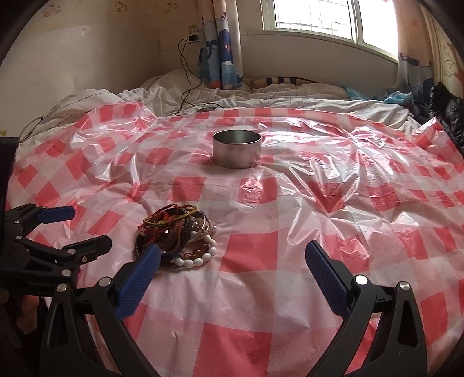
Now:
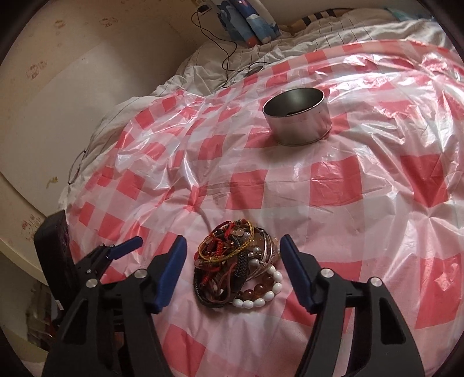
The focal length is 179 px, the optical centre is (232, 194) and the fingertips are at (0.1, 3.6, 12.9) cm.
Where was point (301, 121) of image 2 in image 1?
[240, 150]
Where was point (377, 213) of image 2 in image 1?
[287, 207]
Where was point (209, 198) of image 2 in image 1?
[151, 192]
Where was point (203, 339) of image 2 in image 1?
[144, 297]
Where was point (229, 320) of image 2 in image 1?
[170, 278]
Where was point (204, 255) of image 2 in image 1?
[151, 222]
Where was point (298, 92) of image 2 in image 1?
[241, 132]
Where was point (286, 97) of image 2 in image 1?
[232, 132]
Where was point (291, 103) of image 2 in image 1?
[235, 137]
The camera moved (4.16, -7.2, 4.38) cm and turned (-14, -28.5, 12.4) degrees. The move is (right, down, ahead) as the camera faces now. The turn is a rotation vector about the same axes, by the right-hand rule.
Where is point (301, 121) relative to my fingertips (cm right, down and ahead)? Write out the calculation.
Match in image 1: (240, 150)
Lens distortion: too large to triangulate
Depth by eye ~ 20.0 cm
Right of the camera ~ 8.7 cm
Down from the camera ~ -9.3 cm
From the fingertips = (right, down, depth) - fingertips = (8.7, -9.3, 20.0) - (0.1, 3.6, 12.9) = (8.6, -12.9, 7.1) cm
Between the fingers? no
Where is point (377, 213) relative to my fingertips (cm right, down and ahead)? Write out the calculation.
Match in image 1: (287, 207)
Lens distortion: too large to triangulate
Depth by eye ~ 11.0 cm
Right of the camera ~ 11.8 cm
Down from the camera ~ 1.6 cm
From the fingertips = (right, down, depth) - fingertips = (11.8, 1.6, 11.0) - (0.1, 3.6, 12.9) = (11.7, -2.0, -1.9) cm
Between the fingers? no
